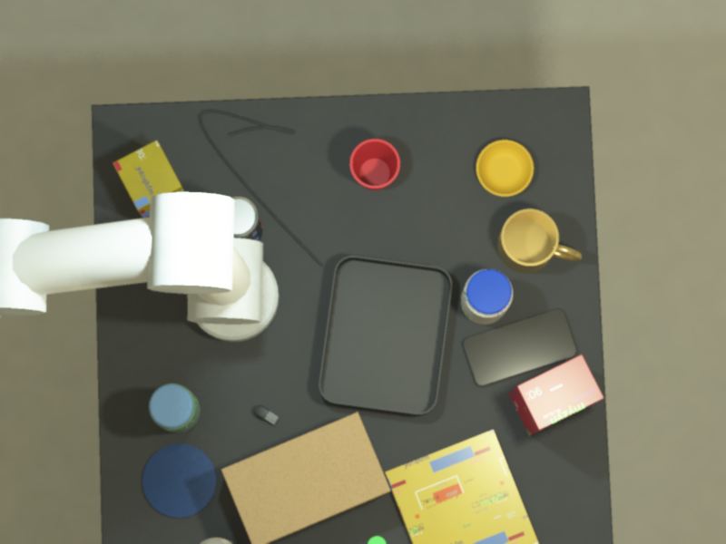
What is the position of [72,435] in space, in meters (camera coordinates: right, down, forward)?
(-0.509, 0.286, 3.741)

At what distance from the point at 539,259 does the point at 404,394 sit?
25.7cm

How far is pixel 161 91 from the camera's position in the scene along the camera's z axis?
150.19 inches

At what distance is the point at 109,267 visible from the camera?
234.4 centimetres

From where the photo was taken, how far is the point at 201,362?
2.86 meters

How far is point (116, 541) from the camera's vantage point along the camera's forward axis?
9.297 ft

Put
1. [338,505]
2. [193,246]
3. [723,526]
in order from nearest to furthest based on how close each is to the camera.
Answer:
[193,246] < [338,505] < [723,526]

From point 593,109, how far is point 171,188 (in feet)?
4.13

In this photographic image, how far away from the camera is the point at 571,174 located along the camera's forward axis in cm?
289.2

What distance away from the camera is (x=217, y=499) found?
2.84m

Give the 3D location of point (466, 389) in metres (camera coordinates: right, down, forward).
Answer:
(0.139, 0.157, 2.858)

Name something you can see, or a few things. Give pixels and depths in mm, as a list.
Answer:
- jar (174, 408): 2749 mm
- tray (385, 335): 2863 mm

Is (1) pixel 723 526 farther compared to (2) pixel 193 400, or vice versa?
(1) pixel 723 526

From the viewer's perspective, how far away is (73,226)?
3.79 metres

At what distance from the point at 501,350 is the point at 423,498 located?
0.731 ft

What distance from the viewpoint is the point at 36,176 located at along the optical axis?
379.7 cm

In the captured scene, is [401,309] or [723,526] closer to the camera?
[401,309]

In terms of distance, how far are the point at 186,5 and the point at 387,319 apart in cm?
116.3
